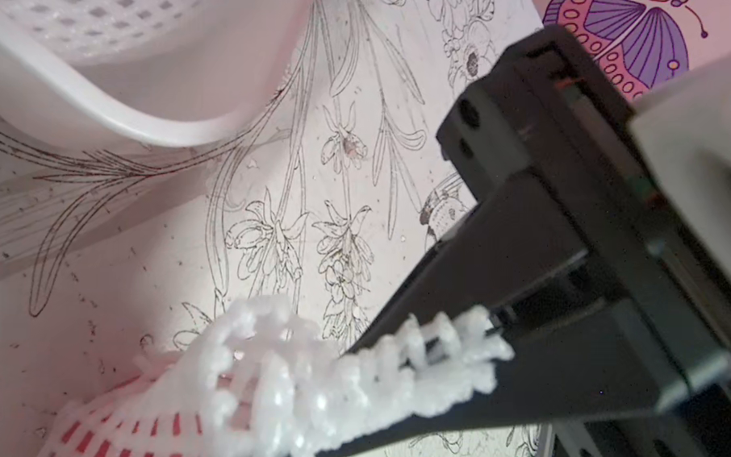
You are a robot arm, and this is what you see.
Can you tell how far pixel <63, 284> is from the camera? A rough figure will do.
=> 16 cm.
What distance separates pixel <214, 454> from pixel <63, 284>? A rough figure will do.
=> 11 cm.
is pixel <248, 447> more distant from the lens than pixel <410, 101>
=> No.
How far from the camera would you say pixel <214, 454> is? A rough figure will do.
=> 8 cm.
